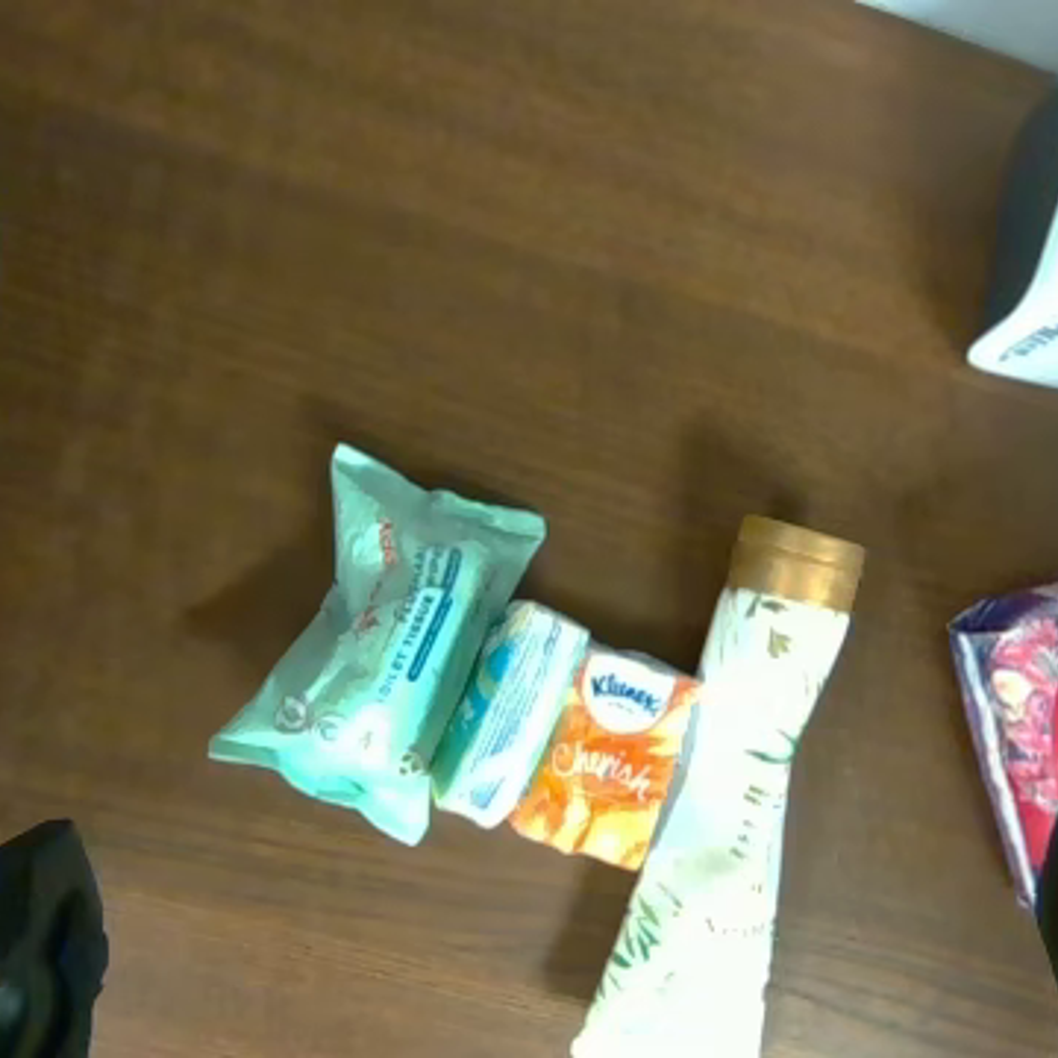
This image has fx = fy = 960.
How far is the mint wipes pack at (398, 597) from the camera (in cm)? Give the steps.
Physical size ≈ 11.6 cm
Endpoints: (315, 794), (444, 491)
Size in the image = √((444 - 315)² + (794 - 491)²) = 329 px
Depth = focal length × physical size / size in the image = 960 × 11.6 / 329 = 33.8 cm
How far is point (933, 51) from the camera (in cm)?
41.6
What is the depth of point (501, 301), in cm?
38.2
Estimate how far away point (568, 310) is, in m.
0.39
